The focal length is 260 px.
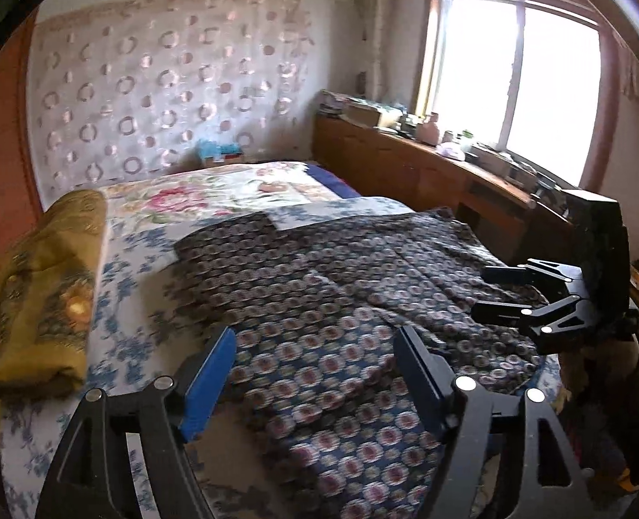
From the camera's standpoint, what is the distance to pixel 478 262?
1.170 ft

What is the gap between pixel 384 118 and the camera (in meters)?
1.655

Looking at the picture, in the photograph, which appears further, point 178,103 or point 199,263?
point 178,103

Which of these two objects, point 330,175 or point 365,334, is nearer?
point 365,334

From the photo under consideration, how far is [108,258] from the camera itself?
10.77 inches

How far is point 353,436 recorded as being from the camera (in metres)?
0.153

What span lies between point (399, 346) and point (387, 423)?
10.5 centimetres

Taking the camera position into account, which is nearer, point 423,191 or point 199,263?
point 199,263

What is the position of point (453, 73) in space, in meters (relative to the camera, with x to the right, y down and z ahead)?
(1.015, -1.414, 1.436)

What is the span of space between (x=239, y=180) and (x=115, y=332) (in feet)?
3.777

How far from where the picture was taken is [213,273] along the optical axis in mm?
265

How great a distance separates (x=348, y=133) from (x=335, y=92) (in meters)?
0.605

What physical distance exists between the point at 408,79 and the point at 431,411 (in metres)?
2.284

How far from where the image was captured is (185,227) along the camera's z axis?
1.157 ft

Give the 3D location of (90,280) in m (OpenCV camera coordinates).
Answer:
(-0.236, 0.021, 0.196)

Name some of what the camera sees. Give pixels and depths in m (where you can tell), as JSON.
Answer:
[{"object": "folded mustard-yellow blanket", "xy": [37, 293]}, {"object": "patterned garment", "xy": [364, 284], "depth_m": 0.292}, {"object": "bright window", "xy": [509, 84]}, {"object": "bed", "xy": [157, 250], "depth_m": 0.303}, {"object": "wooden cabinet", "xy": [428, 177], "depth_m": 1.442}]

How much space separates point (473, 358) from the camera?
0.222 meters

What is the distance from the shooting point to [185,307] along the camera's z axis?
9.39 inches
